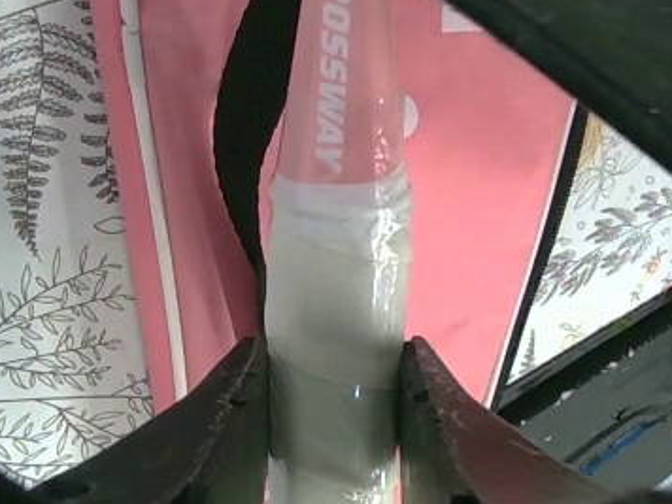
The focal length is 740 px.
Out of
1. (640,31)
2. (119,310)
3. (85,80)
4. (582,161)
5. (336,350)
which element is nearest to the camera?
(640,31)

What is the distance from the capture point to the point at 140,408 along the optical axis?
0.21 meters

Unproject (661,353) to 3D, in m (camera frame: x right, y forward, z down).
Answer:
(0.174, 0.390, 0.055)

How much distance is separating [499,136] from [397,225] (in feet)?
0.33

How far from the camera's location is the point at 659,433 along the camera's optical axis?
0.42 metres

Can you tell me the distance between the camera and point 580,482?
0.255ft

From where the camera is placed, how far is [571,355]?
13.51 inches

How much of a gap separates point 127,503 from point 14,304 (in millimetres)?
127

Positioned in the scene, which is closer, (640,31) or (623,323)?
(640,31)

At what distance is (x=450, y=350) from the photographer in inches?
9.14

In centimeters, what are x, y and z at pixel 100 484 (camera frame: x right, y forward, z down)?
(-2.4, 7.5, 2.4)

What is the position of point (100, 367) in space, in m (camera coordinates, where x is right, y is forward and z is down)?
(-0.064, 0.199, 0.031)

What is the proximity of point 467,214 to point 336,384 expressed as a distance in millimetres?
101

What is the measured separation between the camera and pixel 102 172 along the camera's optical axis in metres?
0.18

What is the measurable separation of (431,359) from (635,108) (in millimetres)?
58

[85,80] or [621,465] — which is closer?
[85,80]

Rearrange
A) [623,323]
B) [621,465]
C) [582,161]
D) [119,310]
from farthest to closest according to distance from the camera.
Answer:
1. [621,465]
2. [623,323]
3. [582,161]
4. [119,310]

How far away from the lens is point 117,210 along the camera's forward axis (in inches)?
7.37

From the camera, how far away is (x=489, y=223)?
22.2 centimetres

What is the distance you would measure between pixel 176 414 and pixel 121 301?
10.4 centimetres

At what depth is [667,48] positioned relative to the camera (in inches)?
3.29

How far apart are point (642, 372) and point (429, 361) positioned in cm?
30.2
